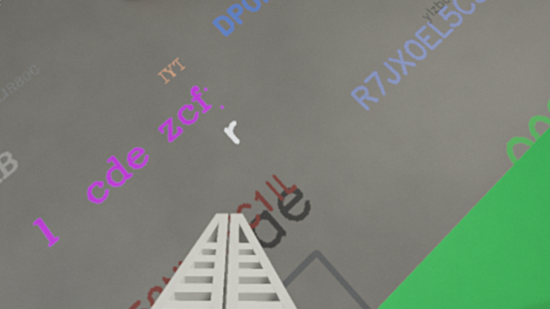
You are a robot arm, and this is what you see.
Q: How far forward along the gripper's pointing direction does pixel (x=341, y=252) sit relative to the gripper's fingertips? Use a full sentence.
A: Measured along the approach axis, the fingertips are short of pixel (x=341, y=252) by 3.1 inches.
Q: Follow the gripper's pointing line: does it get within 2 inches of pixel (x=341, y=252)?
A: No.
